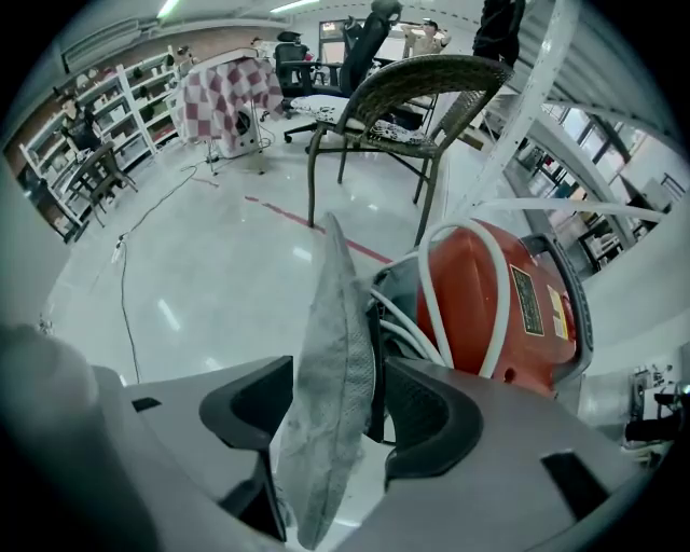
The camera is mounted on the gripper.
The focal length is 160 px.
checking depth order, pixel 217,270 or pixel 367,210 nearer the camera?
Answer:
Pixel 217,270
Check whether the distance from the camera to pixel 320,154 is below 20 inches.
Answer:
No
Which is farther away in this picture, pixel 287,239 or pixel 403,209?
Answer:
Pixel 403,209
